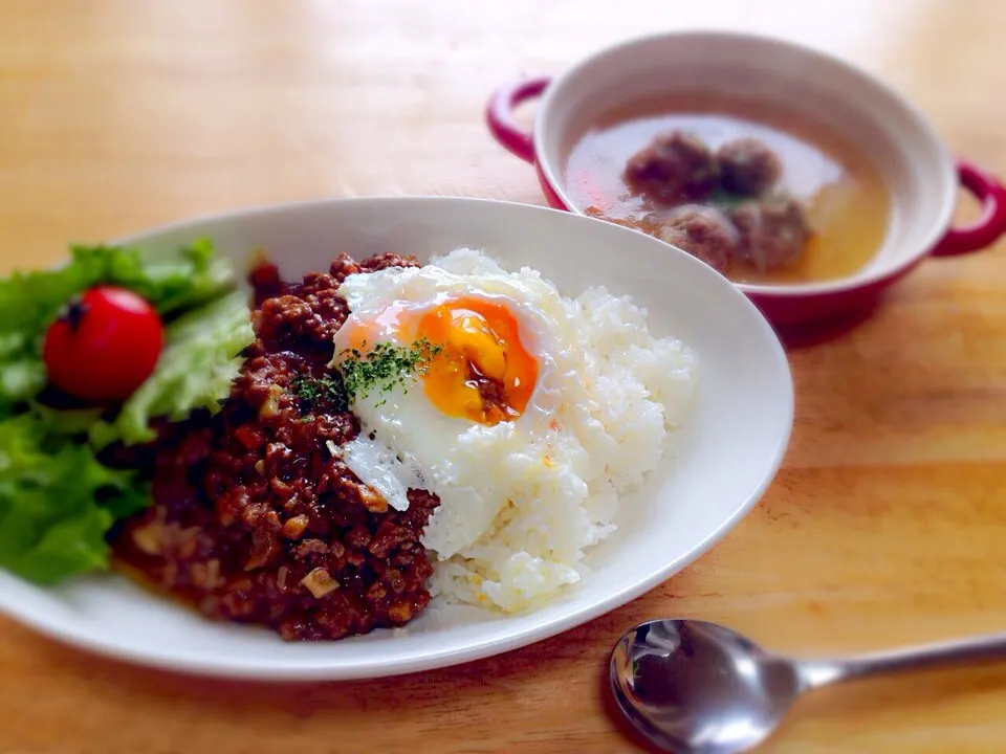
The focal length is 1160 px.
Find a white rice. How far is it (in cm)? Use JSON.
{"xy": [562, 457], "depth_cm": 30.2}
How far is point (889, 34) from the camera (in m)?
0.507
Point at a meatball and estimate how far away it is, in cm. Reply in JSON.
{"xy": [673, 169], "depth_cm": 36.4}
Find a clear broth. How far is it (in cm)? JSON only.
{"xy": [786, 133], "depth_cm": 39.6}
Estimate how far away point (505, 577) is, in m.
0.286
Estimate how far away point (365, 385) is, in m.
0.293
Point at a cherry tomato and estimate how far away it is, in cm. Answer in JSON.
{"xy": [103, 345], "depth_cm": 24.2}
